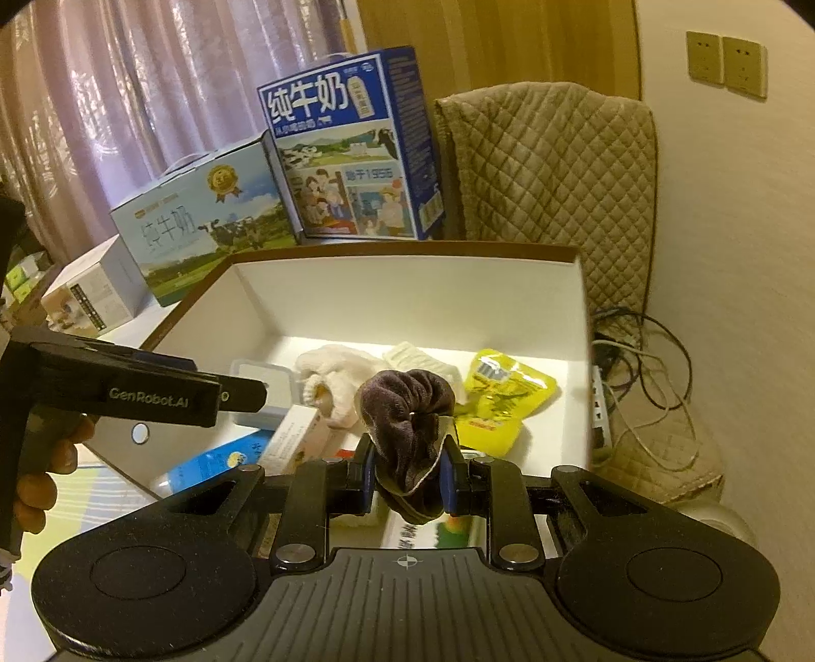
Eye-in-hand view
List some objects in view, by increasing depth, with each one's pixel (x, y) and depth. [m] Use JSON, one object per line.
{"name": "yellow snack packet", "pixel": [493, 438], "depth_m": 0.258}
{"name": "small white carton", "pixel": [302, 435], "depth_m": 0.280}
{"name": "white scrunchie", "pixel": [331, 376], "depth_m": 0.295}
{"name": "yellow snack packet", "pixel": [505, 387], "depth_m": 0.306}
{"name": "blue tube", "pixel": [247, 449], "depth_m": 0.319}
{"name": "white storage box", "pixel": [453, 301], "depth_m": 0.322}
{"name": "clear plastic container", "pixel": [283, 392], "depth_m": 0.332}
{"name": "blue milk carton box", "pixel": [351, 136], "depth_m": 0.449}
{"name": "blue milk carton box", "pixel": [177, 229], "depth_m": 0.493}
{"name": "white cardboard box", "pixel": [102, 290], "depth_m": 0.513}
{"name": "beige quilted chair", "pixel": [572, 164], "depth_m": 0.558}

